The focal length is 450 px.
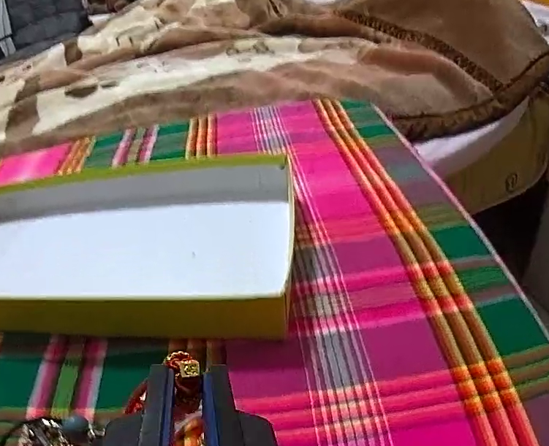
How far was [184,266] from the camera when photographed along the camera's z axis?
28.8 centimetres

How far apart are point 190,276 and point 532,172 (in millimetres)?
769

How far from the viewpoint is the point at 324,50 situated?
3.098 feet

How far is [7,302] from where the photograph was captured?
22.8 cm

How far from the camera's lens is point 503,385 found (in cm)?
19.5

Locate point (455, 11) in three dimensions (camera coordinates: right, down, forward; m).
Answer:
(0.380, -0.423, 0.781)

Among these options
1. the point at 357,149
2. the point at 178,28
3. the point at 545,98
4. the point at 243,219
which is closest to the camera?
the point at 243,219

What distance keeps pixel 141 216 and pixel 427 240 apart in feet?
0.701

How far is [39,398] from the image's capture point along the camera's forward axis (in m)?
0.204

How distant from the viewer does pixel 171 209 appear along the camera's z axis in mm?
344

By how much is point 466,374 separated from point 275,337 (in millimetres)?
103

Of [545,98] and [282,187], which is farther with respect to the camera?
[545,98]

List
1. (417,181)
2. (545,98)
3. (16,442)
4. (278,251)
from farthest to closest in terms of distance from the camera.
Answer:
1. (545,98)
2. (417,181)
3. (278,251)
4. (16,442)

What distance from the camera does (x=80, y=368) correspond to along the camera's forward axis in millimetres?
221

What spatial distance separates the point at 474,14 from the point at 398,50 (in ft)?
0.586

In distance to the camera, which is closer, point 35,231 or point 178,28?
point 35,231

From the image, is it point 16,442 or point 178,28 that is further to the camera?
point 178,28

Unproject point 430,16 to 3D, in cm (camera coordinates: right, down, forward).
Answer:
(34.2, -42.9, 83.1)

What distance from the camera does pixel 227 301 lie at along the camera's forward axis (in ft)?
0.708

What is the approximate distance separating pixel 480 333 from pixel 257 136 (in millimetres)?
300

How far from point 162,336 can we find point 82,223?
0.157 metres

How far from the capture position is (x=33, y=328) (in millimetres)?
240

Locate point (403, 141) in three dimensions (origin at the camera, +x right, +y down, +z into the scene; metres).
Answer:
(0.128, -0.079, 0.423)
